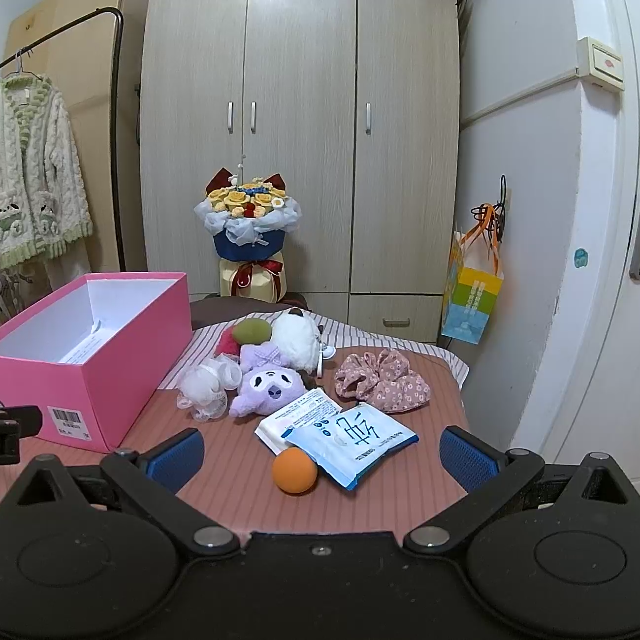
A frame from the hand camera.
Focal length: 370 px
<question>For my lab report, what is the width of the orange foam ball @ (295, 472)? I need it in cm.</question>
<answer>The orange foam ball @ (295, 472): about 4.1cm.</answer>
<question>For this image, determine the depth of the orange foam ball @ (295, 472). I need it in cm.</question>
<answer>Maybe 30.3cm.</answer>
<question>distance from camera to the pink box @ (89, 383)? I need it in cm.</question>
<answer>Looks like 29.3cm.</answer>
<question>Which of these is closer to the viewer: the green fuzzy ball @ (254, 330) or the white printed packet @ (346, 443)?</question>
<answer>The white printed packet, I think.</answer>
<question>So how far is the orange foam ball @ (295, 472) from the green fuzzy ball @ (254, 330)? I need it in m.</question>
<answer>0.216m or so.</answer>
